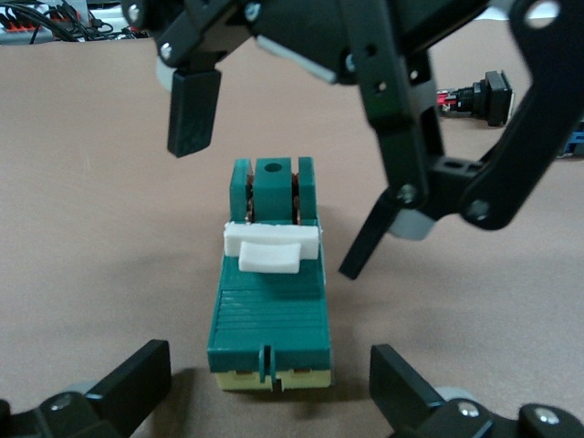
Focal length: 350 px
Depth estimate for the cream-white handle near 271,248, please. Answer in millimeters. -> About 137 mm.
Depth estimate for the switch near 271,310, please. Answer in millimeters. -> About 133 mm.
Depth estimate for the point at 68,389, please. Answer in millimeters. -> About 135 mm.
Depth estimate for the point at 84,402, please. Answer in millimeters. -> About 102 mm.
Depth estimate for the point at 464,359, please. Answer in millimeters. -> About 147 mm.
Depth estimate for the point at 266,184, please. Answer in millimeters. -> About 167 mm.
